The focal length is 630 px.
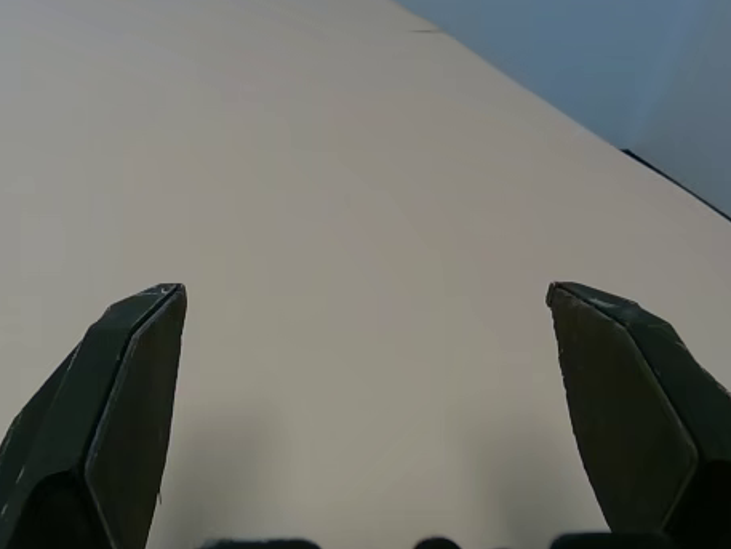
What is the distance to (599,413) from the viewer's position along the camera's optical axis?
0.103 metres

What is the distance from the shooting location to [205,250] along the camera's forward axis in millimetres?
235

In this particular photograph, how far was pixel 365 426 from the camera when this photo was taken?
0.592 ft

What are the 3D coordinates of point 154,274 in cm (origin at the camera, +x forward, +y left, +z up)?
(21.8, 7.4, 0.0)

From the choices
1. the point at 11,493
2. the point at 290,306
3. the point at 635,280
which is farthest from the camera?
the point at 635,280

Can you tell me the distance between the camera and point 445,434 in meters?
0.184

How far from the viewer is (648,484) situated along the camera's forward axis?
87 mm

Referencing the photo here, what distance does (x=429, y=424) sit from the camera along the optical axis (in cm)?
18.6

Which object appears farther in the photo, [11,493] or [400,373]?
[400,373]

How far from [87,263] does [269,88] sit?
0.652 feet

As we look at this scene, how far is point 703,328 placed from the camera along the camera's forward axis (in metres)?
0.250

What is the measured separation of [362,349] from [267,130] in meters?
0.168

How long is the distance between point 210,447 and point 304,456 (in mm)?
25

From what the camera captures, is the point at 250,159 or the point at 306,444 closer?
the point at 306,444

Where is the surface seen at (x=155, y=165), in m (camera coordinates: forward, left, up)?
(0.280, 0.095, 0.049)

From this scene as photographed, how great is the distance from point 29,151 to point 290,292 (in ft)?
0.476

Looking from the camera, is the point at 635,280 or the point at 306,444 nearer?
the point at 306,444

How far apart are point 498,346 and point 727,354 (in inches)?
3.51

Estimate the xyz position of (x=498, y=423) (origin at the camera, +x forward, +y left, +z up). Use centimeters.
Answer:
(19.1, -3.9, -4.4)

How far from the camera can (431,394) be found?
0.195 meters

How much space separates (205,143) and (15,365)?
162 millimetres

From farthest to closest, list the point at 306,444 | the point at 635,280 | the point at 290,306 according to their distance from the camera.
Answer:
1. the point at 635,280
2. the point at 290,306
3. the point at 306,444

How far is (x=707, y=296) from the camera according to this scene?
0.269m
